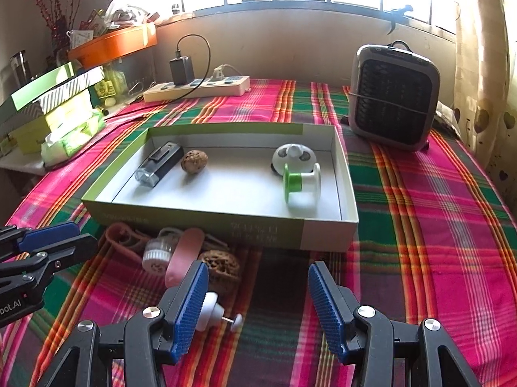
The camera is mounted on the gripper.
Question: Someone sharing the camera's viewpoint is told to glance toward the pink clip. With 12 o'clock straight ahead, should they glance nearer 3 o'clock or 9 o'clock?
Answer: 9 o'clock

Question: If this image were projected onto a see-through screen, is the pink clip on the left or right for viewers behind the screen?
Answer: right

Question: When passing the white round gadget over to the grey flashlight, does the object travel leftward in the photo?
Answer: yes

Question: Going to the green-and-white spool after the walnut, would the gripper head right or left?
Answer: right

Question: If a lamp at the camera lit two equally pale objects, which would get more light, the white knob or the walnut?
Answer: the white knob

